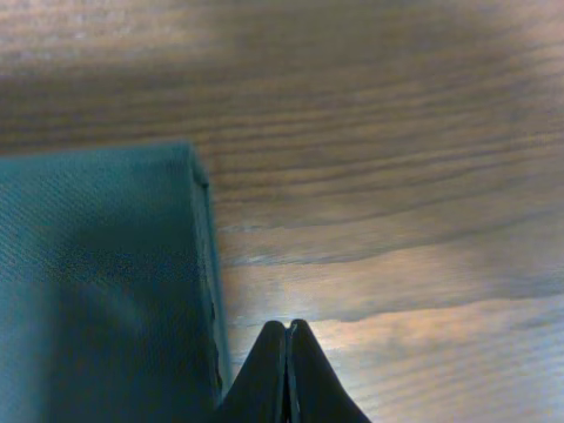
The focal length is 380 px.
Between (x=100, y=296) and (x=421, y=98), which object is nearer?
(x=100, y=296)

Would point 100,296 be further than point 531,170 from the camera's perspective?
No

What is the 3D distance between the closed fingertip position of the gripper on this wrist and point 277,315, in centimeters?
6.7

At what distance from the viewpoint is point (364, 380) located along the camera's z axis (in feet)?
0.544

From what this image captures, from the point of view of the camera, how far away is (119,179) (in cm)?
15.0

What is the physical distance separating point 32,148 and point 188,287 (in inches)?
3.22

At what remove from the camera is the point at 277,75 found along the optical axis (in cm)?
16.2

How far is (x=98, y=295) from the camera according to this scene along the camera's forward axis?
5.83 inches

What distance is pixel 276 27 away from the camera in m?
0.162

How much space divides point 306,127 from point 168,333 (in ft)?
0.335

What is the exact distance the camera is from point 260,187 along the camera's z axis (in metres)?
0.160

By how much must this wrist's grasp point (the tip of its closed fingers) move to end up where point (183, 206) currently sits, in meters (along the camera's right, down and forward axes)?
(-0.039, -0.037, 0.058)

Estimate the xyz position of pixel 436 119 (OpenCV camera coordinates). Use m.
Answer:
(0.070, -0.042, 0.173)

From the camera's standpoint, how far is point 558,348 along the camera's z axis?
0.180m

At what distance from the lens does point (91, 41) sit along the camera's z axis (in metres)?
0.151

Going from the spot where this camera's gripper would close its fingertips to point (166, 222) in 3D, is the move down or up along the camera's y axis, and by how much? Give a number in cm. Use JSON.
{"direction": "up", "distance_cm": 3.0}

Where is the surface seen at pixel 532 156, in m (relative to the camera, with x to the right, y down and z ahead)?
(0.119, -0.026, 0.180)

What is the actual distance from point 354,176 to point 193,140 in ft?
0.230

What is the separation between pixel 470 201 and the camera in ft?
0.573

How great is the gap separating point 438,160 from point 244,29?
0.337 feet

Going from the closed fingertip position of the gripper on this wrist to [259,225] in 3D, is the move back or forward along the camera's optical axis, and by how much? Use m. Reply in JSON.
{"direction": "forward", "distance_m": 0.065}

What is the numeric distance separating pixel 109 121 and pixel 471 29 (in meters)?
0.166

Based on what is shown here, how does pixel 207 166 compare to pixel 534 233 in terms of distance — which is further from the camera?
pixel 534 233

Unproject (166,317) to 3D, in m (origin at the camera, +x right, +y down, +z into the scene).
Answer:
(-0.046, 0.043, 0.152)
